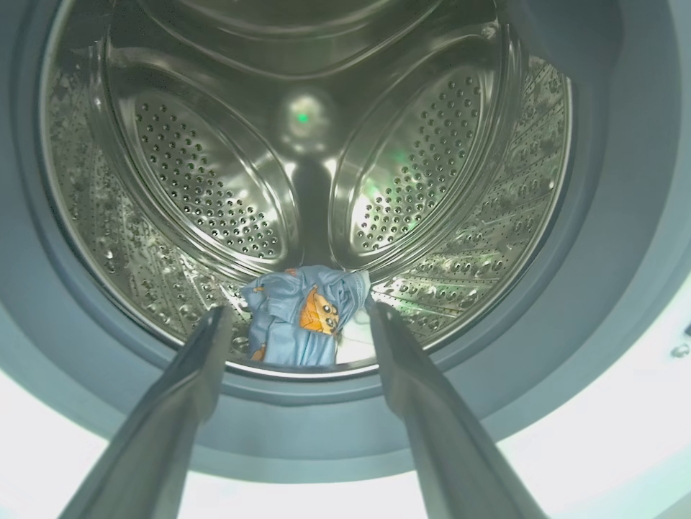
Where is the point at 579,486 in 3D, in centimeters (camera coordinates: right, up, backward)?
(14.4, -14.0, -22.9)

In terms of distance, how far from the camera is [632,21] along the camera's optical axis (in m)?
0.115

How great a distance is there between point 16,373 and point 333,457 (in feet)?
0.593

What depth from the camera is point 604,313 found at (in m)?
0.168

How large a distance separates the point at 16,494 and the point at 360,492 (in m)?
0.200

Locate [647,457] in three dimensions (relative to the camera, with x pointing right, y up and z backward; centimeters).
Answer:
(17.4, -11.4, -21.4)

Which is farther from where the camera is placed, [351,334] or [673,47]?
[351,334]

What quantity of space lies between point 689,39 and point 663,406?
0.190 m

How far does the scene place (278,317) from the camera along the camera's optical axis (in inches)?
12.31

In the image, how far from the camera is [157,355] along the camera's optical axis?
238 mm

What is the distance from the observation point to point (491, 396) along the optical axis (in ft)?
0.703

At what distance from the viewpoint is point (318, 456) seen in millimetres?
228

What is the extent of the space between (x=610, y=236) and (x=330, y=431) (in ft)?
0.653

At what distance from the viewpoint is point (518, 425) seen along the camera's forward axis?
19.8 centimetres

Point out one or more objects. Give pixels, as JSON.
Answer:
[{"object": "steel drum", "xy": [196, 195]}]

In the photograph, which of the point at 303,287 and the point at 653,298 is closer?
the point at 653,298

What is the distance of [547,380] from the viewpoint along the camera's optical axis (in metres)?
0.190
